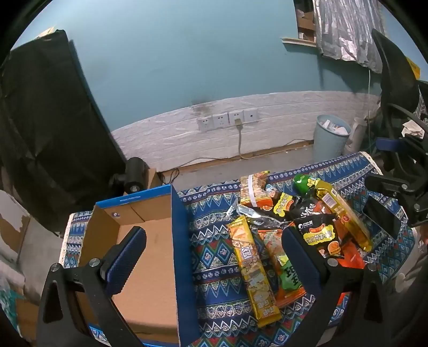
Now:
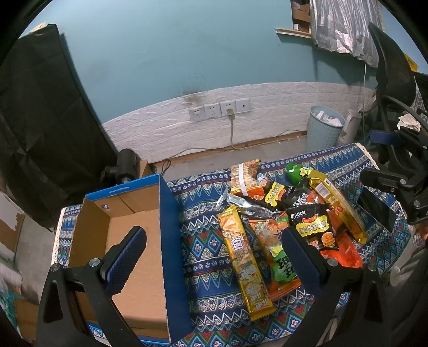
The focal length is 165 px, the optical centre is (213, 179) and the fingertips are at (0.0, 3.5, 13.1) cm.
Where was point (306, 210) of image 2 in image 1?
[314, 220]
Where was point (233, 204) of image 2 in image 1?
[242, 214]
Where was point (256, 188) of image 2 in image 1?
[265, 198]
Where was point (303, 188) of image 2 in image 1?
[311, 199]
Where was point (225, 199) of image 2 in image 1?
[235, 210]
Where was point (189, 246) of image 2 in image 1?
[199, 255]
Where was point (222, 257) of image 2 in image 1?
[231, 265]
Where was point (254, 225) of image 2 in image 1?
[263, 235]
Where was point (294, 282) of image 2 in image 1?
[300, 290]
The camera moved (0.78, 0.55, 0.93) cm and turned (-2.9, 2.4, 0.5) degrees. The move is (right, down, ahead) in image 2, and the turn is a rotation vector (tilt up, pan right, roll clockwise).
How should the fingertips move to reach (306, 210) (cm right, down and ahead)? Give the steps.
Match in image 1: (314, 220)
Lens distortion: too large to triangulate
Depth by eye ≈ 26.6 cm
Right of the camera ≈ 17.4 cm
Down from the camera ≈ 5.6 cm
Offset = (right, down, depth) − fingertips = (17.4, 5.6, 26.6) − (0.0, 3.5, 13.1) = (17.4, 2.1, 13.5) cm
Between the fingers? no
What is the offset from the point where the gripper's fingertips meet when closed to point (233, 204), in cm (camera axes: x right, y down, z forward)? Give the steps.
Match in image 1: (242, 214)
Lens distortion: small
Without the rotation = (242, 214) rotated by (2.9, -2.4, -0.5) degrees = (235, 205)
Shift in x = 235 − 233 = 2 px, too small to triangulate
Depth by eye ≈ 34.3 cm
Right of the camera = (x − centre x) × depth ÷ focal length = (233 − 213) × 34.3 ÷ 165 = 4.2 cm
Down from the camera = (y − centre y) × depth ÷ focal length = (204 − 179) × 34.3 ÷ 165 = 5.2 cm
Offset = (right, down, depth) − fingertips = (4.2, 5.2, 34.3) − (0.0, 3.5, 13.1) = (4.2, 1.7, 21.2) cm
Between the fingers? no
